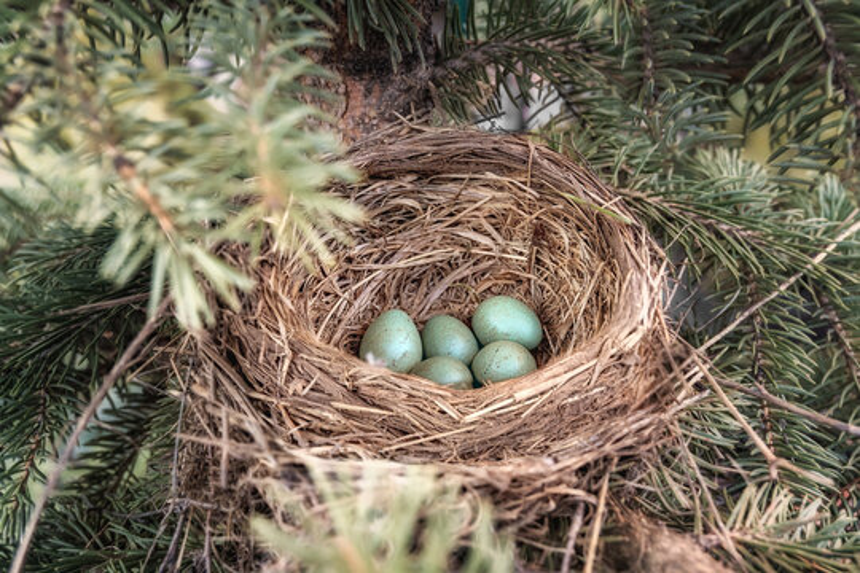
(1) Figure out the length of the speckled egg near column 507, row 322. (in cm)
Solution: 2.8 cm.
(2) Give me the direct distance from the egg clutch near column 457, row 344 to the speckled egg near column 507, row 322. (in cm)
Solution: 2.1 cm.
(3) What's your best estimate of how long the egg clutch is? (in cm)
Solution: 7.0 cm.
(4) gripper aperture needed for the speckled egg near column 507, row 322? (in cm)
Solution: 1.7 cm.
